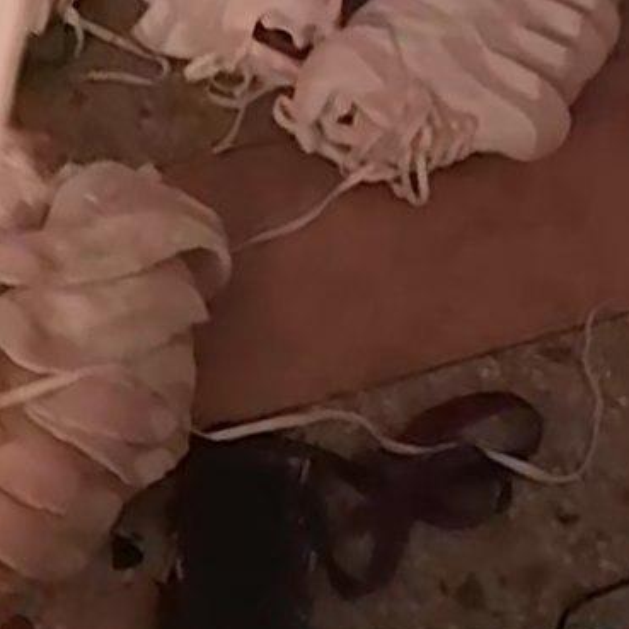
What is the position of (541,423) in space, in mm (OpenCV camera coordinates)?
(187, 90, 984)

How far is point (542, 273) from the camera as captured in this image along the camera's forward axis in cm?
117.5

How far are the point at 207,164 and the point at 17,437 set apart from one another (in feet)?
1.449

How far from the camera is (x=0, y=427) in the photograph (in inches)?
31.06

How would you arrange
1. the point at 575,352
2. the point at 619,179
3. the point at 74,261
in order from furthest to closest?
the point at 619,179
the point at 575,352
the point at 74,261

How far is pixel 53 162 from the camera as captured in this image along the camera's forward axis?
1.051 meters

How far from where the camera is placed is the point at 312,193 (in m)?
1.136

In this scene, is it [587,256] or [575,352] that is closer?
[575,352]

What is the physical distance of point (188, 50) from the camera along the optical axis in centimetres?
122.5

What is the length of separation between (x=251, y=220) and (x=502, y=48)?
283mm

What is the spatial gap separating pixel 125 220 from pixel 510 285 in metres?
0.422

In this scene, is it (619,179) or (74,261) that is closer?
(74,261)

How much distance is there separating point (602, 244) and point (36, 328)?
0.578m

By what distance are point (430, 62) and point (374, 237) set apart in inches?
6.77

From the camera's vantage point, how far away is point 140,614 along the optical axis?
2.914 ft

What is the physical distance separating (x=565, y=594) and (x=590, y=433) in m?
0.146

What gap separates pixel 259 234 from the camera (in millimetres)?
1160

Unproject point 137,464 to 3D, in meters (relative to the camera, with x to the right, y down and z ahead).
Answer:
(-0.126, 0.106, 0.838)

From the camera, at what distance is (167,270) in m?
0.940

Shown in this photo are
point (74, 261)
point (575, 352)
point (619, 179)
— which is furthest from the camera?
point (619, 179)

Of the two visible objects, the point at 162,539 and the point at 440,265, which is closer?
the point at 162,539

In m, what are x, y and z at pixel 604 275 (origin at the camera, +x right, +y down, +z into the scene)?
(0.287, -0.038, 1.192)

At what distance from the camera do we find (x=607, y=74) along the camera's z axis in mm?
1197
